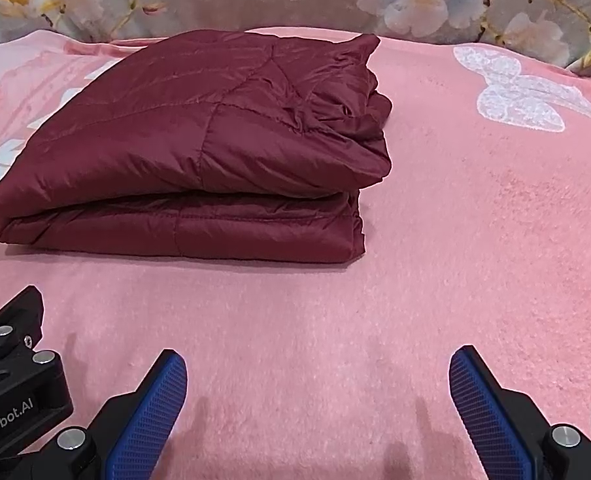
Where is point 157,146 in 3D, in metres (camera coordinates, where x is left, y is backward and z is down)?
(0.072, -0.198, -0.048)

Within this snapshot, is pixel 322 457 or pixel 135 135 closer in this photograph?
pixel 322 457

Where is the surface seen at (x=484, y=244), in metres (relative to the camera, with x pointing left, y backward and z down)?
(-0.112, -0.223, 0.002)

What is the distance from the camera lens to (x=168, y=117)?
0.210 meters

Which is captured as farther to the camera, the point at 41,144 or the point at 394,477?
the point at 41,144

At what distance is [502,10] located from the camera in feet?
1.689

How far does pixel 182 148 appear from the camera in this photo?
0.644 feet

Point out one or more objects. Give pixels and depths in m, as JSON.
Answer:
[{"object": "pink blanket", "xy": [512, 269], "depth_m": 0.206}]

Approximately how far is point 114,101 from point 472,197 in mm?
261

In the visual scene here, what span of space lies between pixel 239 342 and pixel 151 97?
0.528 feet

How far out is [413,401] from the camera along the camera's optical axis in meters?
0.150

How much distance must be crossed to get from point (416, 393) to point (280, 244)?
99 millimetres

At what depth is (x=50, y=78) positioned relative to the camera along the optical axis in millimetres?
533

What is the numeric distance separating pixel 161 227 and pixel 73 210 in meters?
0.062

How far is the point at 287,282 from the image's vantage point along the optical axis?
0.682 ft

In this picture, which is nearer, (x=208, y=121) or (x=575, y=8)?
(x=208, y=121)

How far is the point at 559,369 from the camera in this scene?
0.495 feet

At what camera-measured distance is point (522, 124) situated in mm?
372
